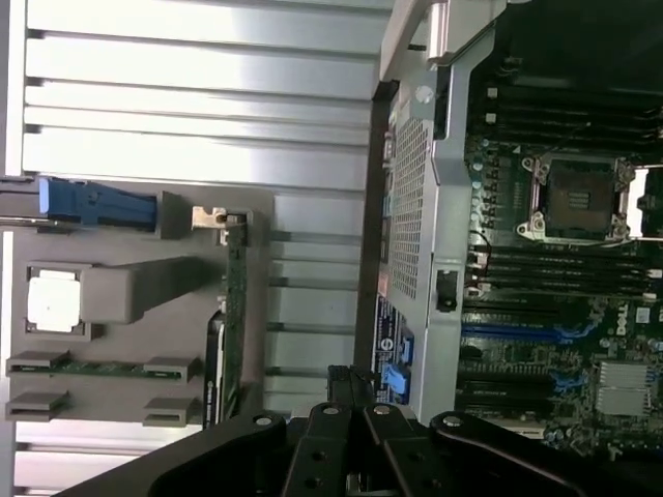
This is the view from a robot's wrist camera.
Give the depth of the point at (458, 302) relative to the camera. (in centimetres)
Around 19.3cm.
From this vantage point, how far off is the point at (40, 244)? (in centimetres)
Around 34.4cm.
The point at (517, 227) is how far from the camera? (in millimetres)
Around 343mm.
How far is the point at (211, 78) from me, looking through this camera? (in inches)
Around 13.8in.
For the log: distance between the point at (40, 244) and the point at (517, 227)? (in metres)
Around 0.405m.
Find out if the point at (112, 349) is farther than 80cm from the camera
No.
